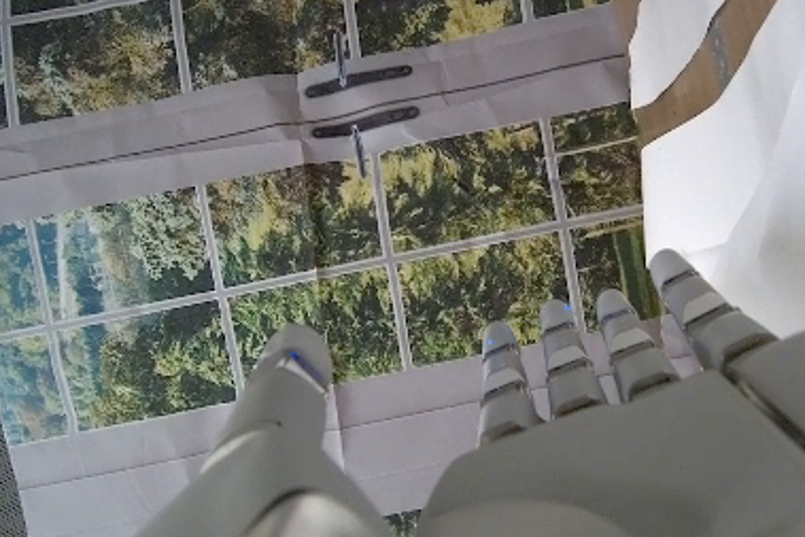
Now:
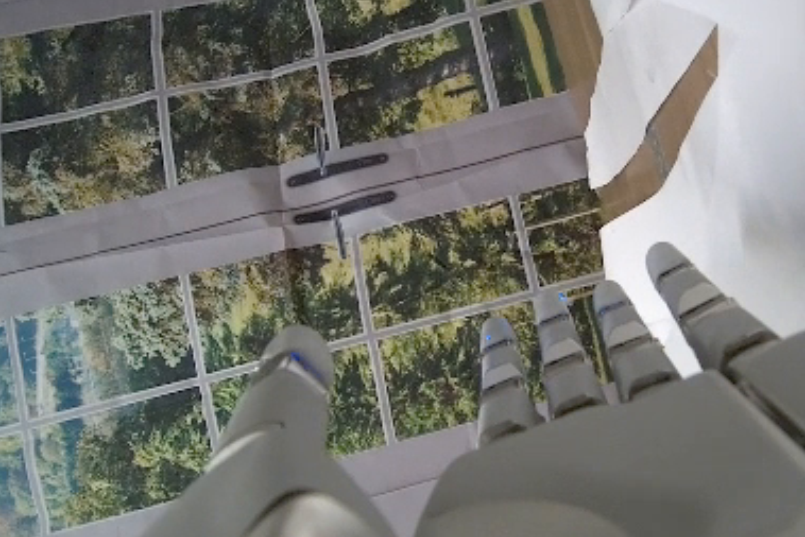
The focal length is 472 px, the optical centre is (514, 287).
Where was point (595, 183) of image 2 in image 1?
[638, 103]
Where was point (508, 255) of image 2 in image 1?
[536, 183]
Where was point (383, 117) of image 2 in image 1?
[407, 25]
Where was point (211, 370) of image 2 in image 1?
[229, 284]
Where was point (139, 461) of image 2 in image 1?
[160, 370]
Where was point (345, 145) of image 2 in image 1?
[366, 54]
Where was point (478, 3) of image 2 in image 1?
out of view
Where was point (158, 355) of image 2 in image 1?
[176, 266]
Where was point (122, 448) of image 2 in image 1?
[143, 356]
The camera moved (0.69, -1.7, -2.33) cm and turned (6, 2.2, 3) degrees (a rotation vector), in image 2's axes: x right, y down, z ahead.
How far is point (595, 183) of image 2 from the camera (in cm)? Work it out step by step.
In image 1: (638, 103)
Lens distortion: small, but non-square pixels can throw off triangulation
Estimated depth ≈ 45.4 cm
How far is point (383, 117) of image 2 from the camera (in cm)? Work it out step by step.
In image 1: (407, 25)
Lens distortion: small, but non-square pixels can throw off triangulation
Estimated depth ≈ 58.3 cm
